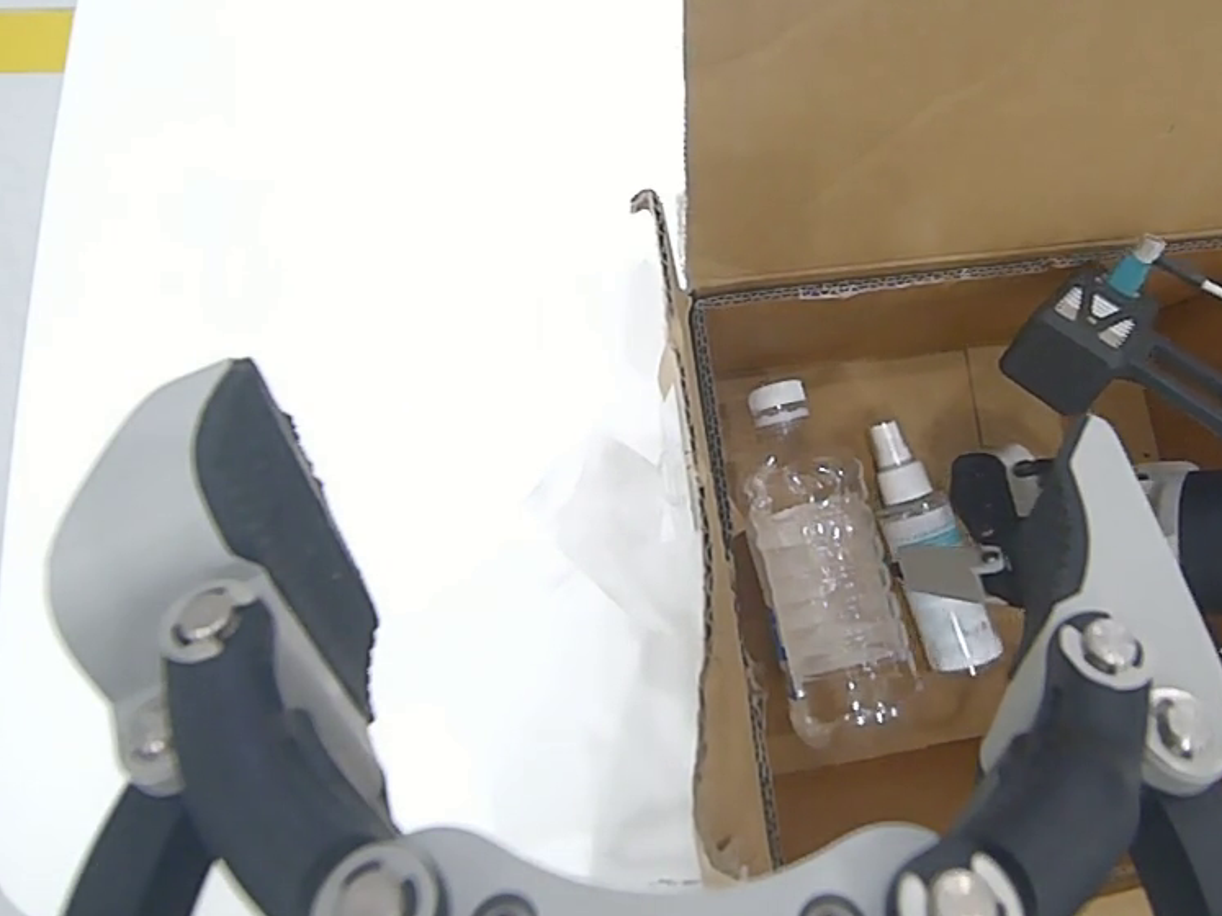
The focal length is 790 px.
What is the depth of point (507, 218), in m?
0.458
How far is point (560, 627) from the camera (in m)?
0.424
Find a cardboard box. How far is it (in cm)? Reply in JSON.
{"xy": [921, 126], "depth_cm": 25.7}
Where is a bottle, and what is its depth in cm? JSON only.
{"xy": [805, 504], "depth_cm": 40.0}
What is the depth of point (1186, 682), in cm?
8.3
